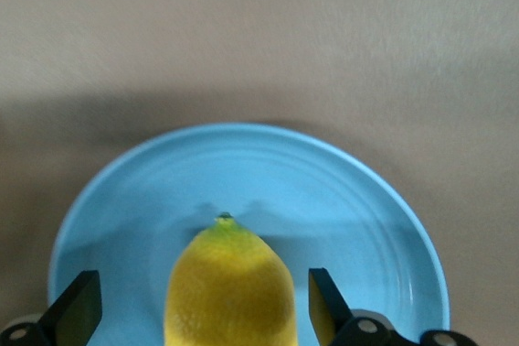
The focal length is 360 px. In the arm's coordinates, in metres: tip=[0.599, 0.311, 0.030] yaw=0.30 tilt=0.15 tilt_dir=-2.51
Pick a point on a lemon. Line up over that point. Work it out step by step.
Lemon: pixel (229, 313)
Where the gripper would land: (205, 274)
Gap right in the image: about 0.014 m
Gap up in the image: about -0.002 m
Image right, in the arm's axes = (cos(yaw), sin(yaw)) = (cos(0.30), sin(0.30)) = (0.955, 0.296)
Image up, in the arm's axes = (-sin(yaw), cos(yaw)) = (-0.296, 0.955)
Move = gap right * image right + gap up * image up = 0.014 * (0.955, 0.296) + (-0.002) * (-0.296, 0.955) = (0.014, 0.002) m
Goal = tip + move = (0.599, 0.311) + (0.014, 0.002) = (0.613, 0.313) m
Distance to move = sqrt(0.014^2 + 0.002^2) = 0.014 m
Lined up already (within 0.02 m)? 0.014 < 0.02, so yes
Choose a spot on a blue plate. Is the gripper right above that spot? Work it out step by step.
Blue plate: pixel (319, 207)
Where the gripper would land: (205, 274)
Gap right in the image: about 0.055 m
Gap up in the image: about 0.024 m
Image right, in the arm's axes = (cos(yaw), sin(yaw)) = (cos(0.30), sin(0.30)) = (0.955, 0.296)
Image up, in the arm's axes = (-sin(yaw), cos(yaw)) = (-0.296, 0.955)
Move = gap right * image right + gap up * image up = 0.055 * (0.955, 0.296) + 0.024 * (-0.296, 0.955) = (0.045, 0.039) m
Goal = tip + move = (0.599, 0.311) + (0.045, 0.039) = (0.644, 0.350) m
Distance to move = sqrt(0.045^2 + 0.039^2) = 0.060 m
Lined up (within 0.02 m)? 0.060 >= 0.02, so no
